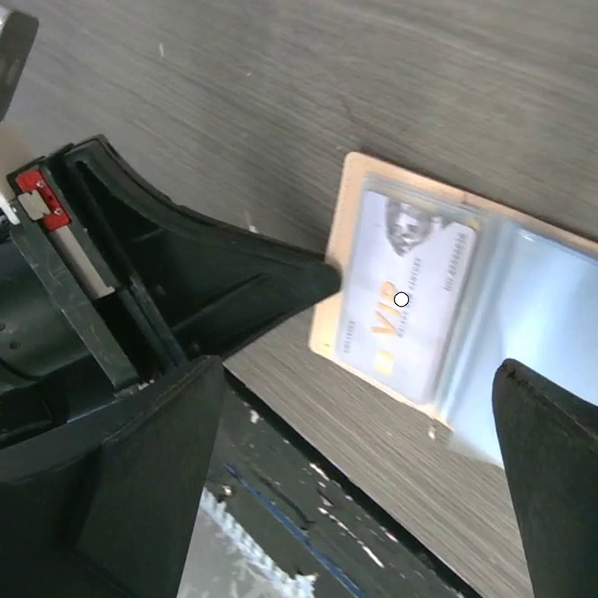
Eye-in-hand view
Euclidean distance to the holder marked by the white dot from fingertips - 9.3cm
